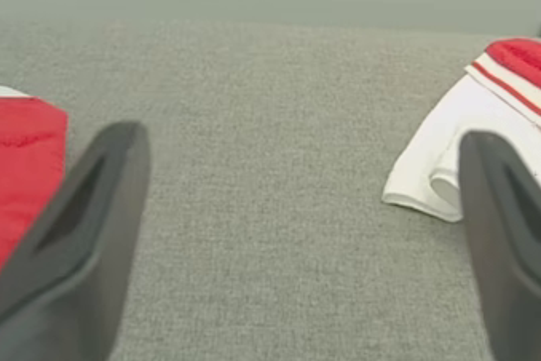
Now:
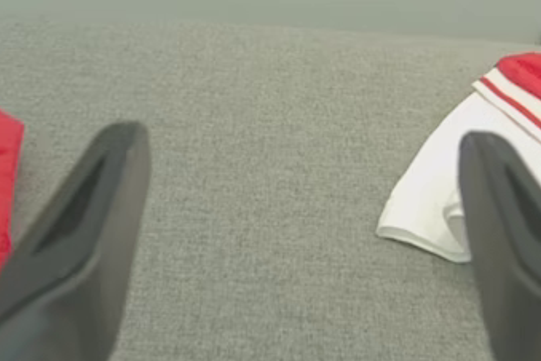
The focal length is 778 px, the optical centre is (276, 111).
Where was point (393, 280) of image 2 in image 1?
[397, 239]
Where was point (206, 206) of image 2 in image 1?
[230, 181]
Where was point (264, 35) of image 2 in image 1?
[275, 32]
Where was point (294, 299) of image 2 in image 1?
[310, 255]
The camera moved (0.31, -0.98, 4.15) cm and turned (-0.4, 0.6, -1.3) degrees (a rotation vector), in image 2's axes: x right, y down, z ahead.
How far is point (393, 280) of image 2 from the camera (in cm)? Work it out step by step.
Same point in image 1: (397, 239)
Lens distortion: small
Without the rotation = (397, 239) rotated by (0.4, -0.6, 1.3) degrees = (386, 236)
Disparity in y = 236 - 280 = -44 px
Pixels from centre = 236 - 111 = 125 px
Depth = (focal length * move down - pixels from centre * move ahead) / disparity = (778 * (-0.98) - 125 * 4.15) / (-44) = (-762.44 - 518.75) / (-44) = -1281.19 / (-44) = 29.1 cm
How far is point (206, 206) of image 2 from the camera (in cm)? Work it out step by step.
Same point in image 1: (230, 181)
Lens distortion: small
Without the rotation = (230, 181) rotated by (0.4, -0.6, 1.3) degrees = (220, 174)
Disparity in y = 174 - 206 = -32 px
Pixels from centre = 174 - 111 = 63 px
Depth = (focal length * move down - pixels from centre * move ahead) / disparity = (778 * (-0.98) - 63 * 4.15) / (-32) = (-762.44 - 261.45) / (-32) = -1023.89 / (-32) = 32.0 cm
